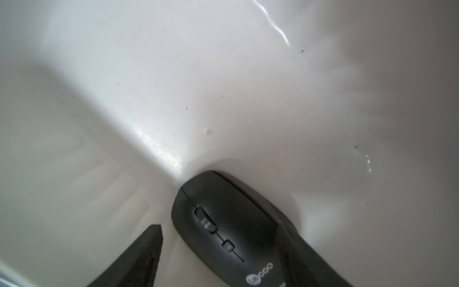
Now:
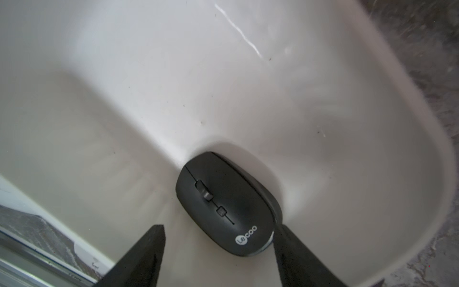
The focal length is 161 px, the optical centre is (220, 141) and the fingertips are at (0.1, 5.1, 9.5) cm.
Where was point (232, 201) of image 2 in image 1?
[242, 234]
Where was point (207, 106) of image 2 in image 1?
[214, 111]
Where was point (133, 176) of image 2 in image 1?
[122, 193]
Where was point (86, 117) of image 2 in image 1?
[62, 121]
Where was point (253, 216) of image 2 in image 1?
[268, 252]
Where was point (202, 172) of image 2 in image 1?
[203, 197]
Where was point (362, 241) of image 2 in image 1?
out of view
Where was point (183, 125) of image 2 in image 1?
[184, 133]
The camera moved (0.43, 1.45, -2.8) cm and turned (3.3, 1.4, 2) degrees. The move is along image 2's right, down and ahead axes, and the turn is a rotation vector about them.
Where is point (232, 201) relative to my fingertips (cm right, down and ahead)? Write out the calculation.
Match in image 1: (242, 234)
Lens distortion: small
Corrected for the turn = (242, 234) rotated by (-3.3, -1.4, -2) degrees = (242, 246)
Disparity in y = 246 - 201 = 45 px
Pixels from centre = 246 - 141 = 105 px
Depth = (focal length * move down - pixels from centre * move ahead) / disparity = (161 * 1.45 - 105 * (-2.8)) / 45 = (233.45 - (-294)) / 45 = 527.45 / 45 = 11.7 cm
Right of the camera ≈ 0.9 cm
Down from the camera ≈ 4.1 cm
From the fingertips = (right, down, depth) - fingertips = (0.9, 4.1, 11.7) - (0.1, 5.1, 9.5) = (0.8, -1.0, 2.2) cm
Would closing now pinch that exact spot? no
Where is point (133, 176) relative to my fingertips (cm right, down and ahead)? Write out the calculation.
Match in image 1: (122, 193)
Lens distortion: small
Corrected for the turn = (122, 193) rotated by (-3.3, -1.4, -2) degrees = (116, 208)
Disparity in y = 208 - 176 = 32 px
Pixels from centre = 208 - 141 = 67 px
Depth = (focal length * move down - pixels from centre * move ahead) / disparity = (161 * 1.45 - 67 * (-2.8)) / 32 = (233.45 - (-187.6)) / 32 = 421.05 / 32 = 13.2 cm
Right of the camera ≈ -7.1 cm
Down from the camera ≈ 2.7 cm
From the fingertips = (right, down, depth) - fingertips = (-7.1, 2.7, 13.2) - (0.1, 5.1, 9.5) = (-7.2, -2.4, 3.7) cm
Would closing now pinch that exact spot? no
